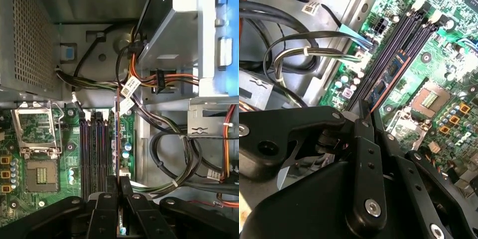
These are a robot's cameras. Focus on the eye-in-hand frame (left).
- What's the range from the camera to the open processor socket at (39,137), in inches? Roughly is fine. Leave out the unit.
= 10
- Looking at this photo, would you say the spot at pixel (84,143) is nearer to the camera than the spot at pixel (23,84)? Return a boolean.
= false
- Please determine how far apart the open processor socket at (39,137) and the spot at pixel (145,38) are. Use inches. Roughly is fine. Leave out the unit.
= 7
